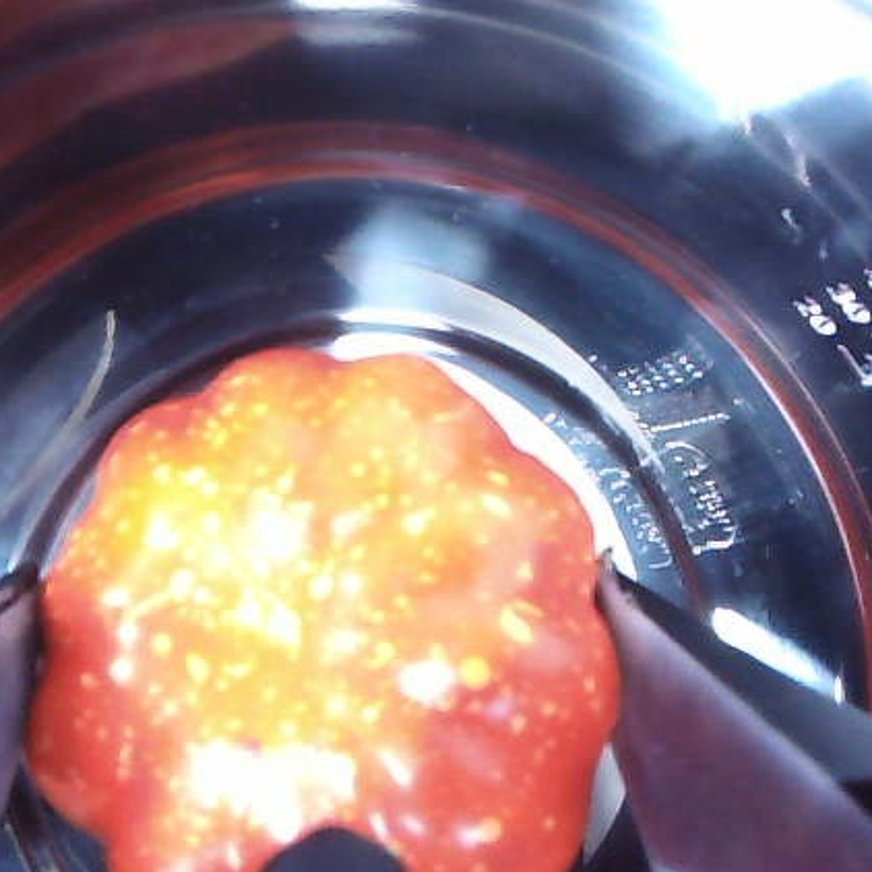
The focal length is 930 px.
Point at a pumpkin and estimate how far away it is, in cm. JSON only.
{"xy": [323, 639], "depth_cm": 9.6}
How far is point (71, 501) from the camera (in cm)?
16.3
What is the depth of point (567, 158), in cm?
14.3
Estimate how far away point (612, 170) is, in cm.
14.2
